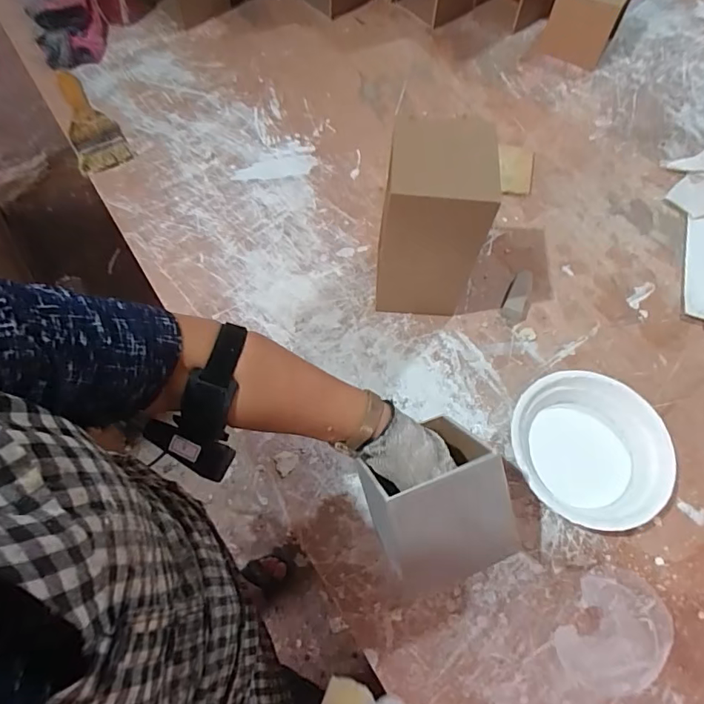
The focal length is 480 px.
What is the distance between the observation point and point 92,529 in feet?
0.716

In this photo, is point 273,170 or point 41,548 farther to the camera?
point 273,170

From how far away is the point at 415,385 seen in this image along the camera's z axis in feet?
2.015

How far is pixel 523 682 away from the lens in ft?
1.568

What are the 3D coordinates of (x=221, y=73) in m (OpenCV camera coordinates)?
(-0.238, -0.507, 0.878)

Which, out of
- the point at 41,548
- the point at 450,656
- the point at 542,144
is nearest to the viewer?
the point at 41,548

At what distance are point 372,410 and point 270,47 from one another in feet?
2.722

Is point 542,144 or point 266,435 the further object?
point 542,144

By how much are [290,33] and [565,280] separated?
72.1 cm

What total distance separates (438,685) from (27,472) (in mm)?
447

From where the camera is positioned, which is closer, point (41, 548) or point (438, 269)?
point (41, 548)

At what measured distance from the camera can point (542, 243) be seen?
28.04 inches

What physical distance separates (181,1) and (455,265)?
0.893 metres

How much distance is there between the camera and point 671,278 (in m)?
0.684

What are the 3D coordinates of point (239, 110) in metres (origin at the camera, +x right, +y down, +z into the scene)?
(-0.195, -0.421, 0.837)

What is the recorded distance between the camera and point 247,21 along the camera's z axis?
965mm

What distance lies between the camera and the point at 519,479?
1.857 ft

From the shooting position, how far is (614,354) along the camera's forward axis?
633mm

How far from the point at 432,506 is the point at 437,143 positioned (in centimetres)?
36.9

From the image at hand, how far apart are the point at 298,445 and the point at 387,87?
649mm

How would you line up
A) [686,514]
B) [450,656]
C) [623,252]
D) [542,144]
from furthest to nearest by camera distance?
[542,144], [623,252], [686,514], [450,656]

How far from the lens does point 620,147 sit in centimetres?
80.2

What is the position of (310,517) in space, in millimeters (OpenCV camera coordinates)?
(-46, 187, 543)
